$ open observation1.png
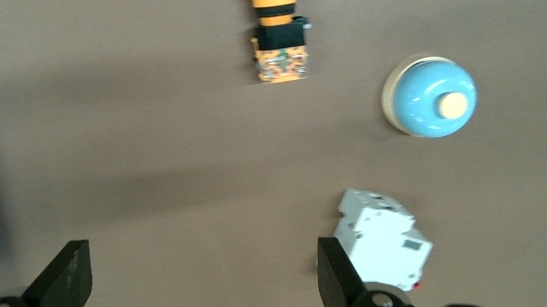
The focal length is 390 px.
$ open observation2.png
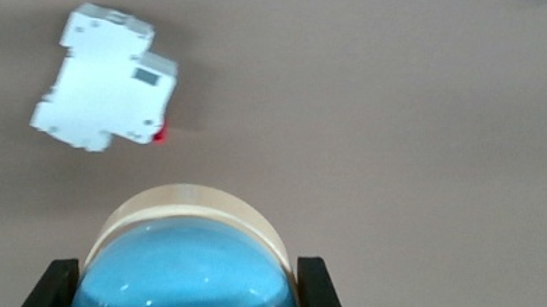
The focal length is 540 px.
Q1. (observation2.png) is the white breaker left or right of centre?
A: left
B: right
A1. A: left

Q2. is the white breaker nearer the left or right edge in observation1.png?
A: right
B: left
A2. A: right

